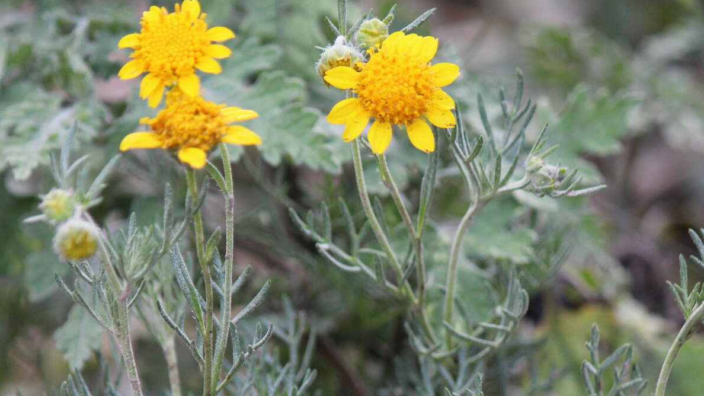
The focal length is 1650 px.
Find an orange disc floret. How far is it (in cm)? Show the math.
Position in the image: (194, 128)
Edges: (123, 138), (256, 116)
Size in pixels = √((256 − 123)² + (138 − 116)²) = 135 px
True size ≈ 3.0 cm
Distance = focal length × true size ÷ size in pixels = 1650 × 3.0 ÷ 135 = 36.7 cm
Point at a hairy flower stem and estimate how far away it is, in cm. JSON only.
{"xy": [210, 367], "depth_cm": 39.2}
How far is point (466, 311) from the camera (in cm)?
47.2
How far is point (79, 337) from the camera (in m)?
0.463
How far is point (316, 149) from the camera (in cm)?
47.3
